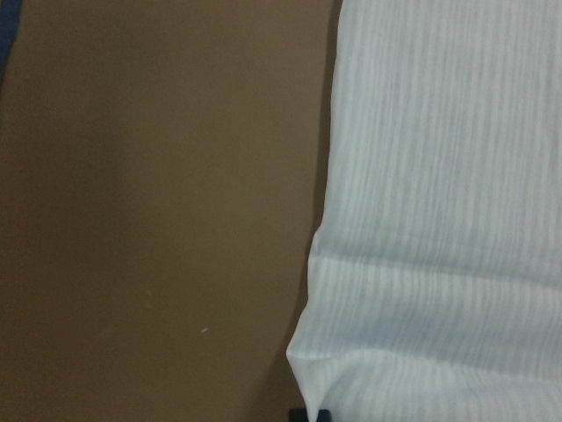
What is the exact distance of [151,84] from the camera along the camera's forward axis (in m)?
0.187

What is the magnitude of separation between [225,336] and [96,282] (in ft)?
0.204

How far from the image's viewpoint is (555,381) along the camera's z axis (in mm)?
188

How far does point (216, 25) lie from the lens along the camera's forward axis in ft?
0.623

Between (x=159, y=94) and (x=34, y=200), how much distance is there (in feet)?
0.240

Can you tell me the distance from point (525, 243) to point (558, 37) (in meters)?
0.102

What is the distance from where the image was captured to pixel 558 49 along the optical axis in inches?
7.72

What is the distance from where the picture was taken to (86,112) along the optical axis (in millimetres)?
185

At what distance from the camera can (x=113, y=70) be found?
187 millimetres

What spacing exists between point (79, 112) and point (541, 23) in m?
0.223

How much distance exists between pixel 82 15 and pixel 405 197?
171 mm

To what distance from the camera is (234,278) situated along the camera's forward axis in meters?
0.184

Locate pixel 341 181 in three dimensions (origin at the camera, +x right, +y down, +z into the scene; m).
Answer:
(0.027, -0.015, 0.186)

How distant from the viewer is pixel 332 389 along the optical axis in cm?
17.6

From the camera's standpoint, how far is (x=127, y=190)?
18.4 cm

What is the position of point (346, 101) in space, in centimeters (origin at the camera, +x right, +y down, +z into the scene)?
(3.0, -5.2, 18.8)

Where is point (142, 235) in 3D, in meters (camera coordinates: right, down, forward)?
(-0.062, 0.010, 0.184)

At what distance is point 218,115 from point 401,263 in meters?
0.108
